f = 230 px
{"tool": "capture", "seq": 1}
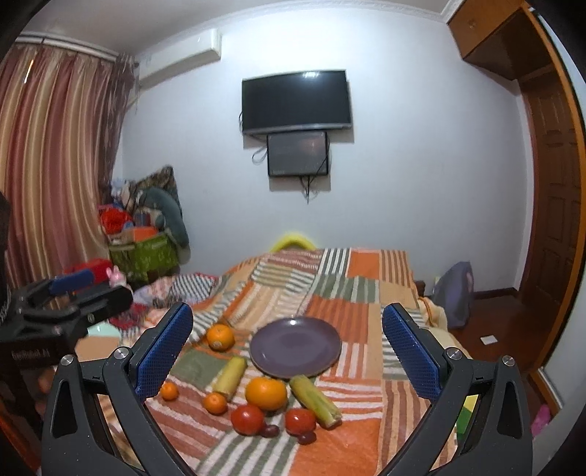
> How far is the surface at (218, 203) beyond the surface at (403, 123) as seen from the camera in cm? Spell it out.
Forty centimetres.
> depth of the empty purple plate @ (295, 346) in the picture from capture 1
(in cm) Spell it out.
Forty-five centimetres.
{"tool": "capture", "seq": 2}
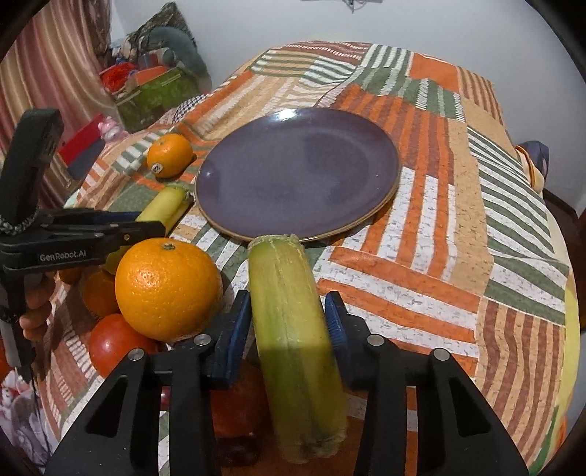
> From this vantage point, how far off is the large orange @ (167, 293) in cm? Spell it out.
Ten centimetres.
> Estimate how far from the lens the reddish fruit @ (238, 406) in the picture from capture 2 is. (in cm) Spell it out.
Eight centimetres.
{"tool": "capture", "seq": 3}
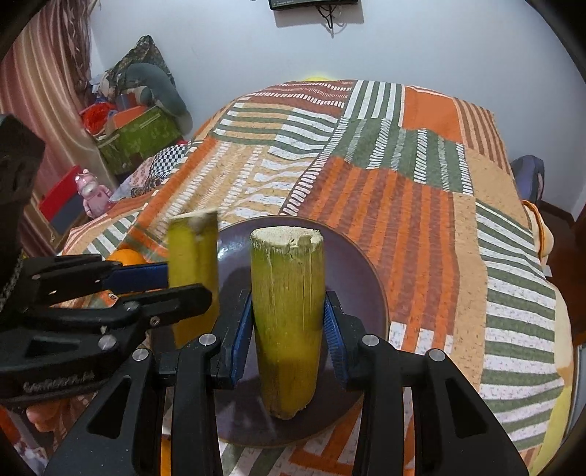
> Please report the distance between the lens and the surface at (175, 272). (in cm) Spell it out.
Twelve centimetres.
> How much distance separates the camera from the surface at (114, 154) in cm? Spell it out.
One hundred seven centimetres.
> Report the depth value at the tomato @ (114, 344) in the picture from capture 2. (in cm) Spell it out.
Nine centimetres.
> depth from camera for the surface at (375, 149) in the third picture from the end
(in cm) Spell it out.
One hundred thirty-three centimetres.
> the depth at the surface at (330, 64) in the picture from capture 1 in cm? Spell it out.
One hundred twenty-two centimetres.
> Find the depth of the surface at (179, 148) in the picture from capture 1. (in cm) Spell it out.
One hundred fifty-eight centimetres.
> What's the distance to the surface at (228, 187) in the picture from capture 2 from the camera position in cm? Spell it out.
Twenty centimetres.
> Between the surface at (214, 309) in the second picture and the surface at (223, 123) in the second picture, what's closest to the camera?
The surface at (214, 309) in the second picture.
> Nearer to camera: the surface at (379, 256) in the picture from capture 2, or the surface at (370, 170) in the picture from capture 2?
The surface at (379, 256) in the picture from capture 2.
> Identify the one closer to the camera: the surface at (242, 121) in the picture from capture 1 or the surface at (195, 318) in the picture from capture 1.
The surface at (195, 318) in the picture from capture 1.
